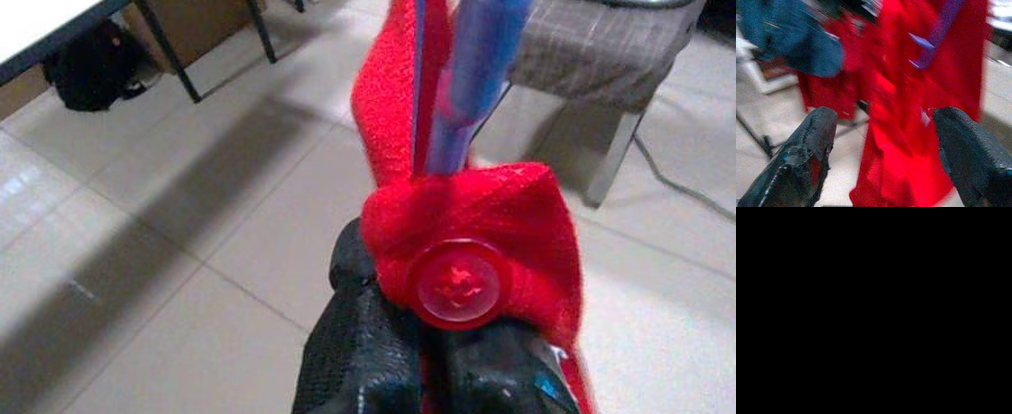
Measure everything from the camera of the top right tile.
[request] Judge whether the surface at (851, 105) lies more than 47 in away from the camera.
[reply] no
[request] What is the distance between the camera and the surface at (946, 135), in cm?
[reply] 8.5 cm
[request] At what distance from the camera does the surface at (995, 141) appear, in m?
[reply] 0.065 m
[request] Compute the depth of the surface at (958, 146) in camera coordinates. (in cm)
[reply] 7.4 cm
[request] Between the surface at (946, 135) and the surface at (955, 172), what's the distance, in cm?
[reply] 1.7 cm
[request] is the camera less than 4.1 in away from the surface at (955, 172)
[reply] yes
